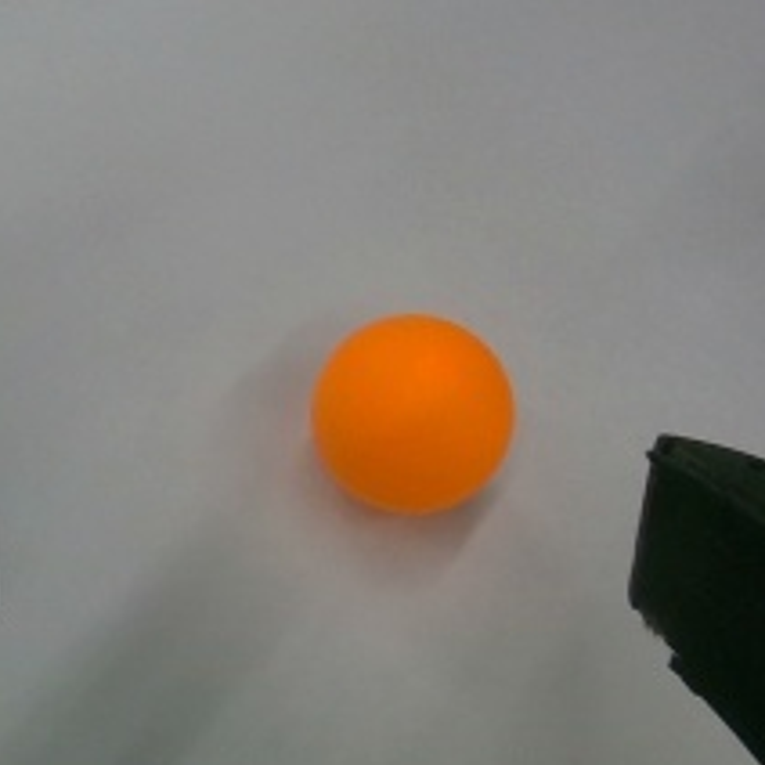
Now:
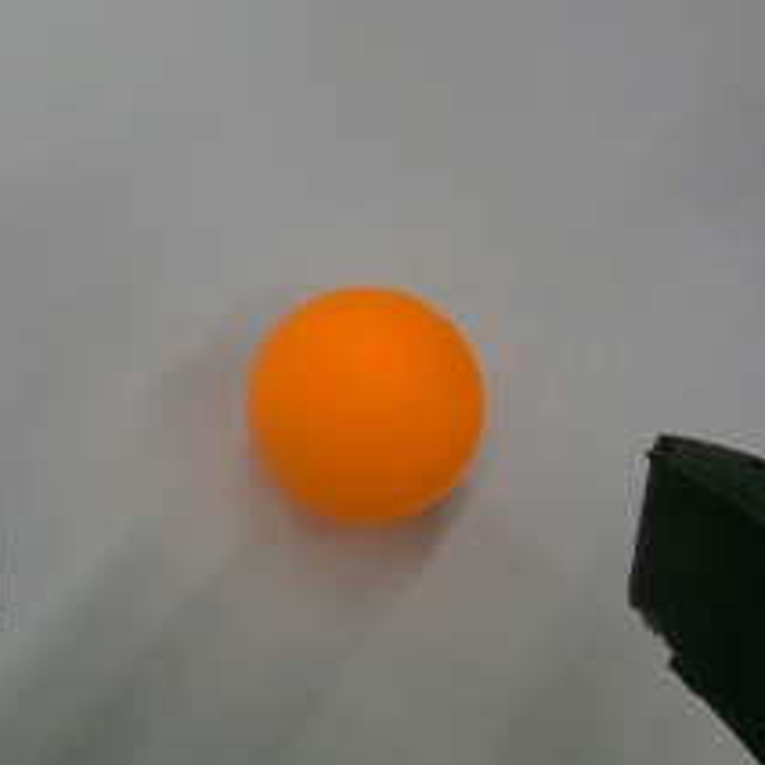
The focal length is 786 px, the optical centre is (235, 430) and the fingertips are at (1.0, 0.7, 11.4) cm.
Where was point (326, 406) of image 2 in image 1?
[381, 414]
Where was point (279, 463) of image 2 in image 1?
[338, 464]
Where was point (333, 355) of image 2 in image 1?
[388, 372]
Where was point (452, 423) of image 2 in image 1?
[486, 433]
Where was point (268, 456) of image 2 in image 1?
[329, 458]
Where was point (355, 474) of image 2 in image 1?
[404, 472]
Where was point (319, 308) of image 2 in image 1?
[376, 333]
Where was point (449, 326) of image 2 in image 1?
[485, 349]
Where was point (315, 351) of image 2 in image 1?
[370, 370]
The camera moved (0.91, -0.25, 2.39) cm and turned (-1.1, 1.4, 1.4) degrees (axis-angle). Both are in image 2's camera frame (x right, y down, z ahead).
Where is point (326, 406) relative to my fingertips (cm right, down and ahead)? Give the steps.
Match in image 1: (381, 414)
Lens distortion: small
Corrected for the turn = (381, 414) rotated by (1.1, -1.4, -1.4) degrees = (361, 396)
Disparity in x = 361 − 326 = 35 px
Pixels from centre = 361 − 235 = 126 px
Depth = (focal length × move right − pixels from centre × move ahead) ÷ disparity = (786 × 0.91 − 126 × 2.39) ÷ 35 = (715.26 − 301.14) ÷ 35 = 414.12 ÷ 35 = 11.8 cm
Right of the camera = (x − centre x) × depth ÷ focal length = (326 − 235) × 11.8 ÷ 786 = 1.4 cm
Down from the camera = (y − centre y) × depth ÷ focal length = (406 − 430) × 11.8 ÷ 786 = -0.4 cm
From the fingertips = (right, down, depth) − fingertips = (1.4, -0.4, 11.8) − (1.0, 0.7, 11.4) = (0.4, -1.1, 0.4) cm
Between the fingers? maybe
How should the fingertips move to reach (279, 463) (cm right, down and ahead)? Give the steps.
Match in image 1: (338, 464)
Lens distortion: small
Corrected for the turn = (338, 464) rotated by (1.1, -1.4, -1.4) degrees = (319, 447)
Disparity in x = 319 − 279 = 40 px
Pixels from centre = 319 − 235 = 84 px
Depth = (focal length × move right − pixels from centre × move ahead) ÷ disparity = (786 × 0.91 − 84 × 2.39) ÷ 40 = (715.26 − 200.76) ÷ 40 = 514.5 ÷ 40 = 12.9 cm
Right of the camera = (x − centre x) × depth ÷ focal length = (279 − 235) × 12.9 ÷ 786 = 0.7 cm
Down from the camera = (y − centre y) × depth ÷ focal length = (463 − 430) × 12.9 ÷ 786 = 0.5 cm
From the fingertips = (right, down, depth) − fingertips = (0.7, 0.5, 12.9) − (1.0, 0.7, 11.4) = (-0.3, -0.2, 1.5) cm
Between the fingers? maybe
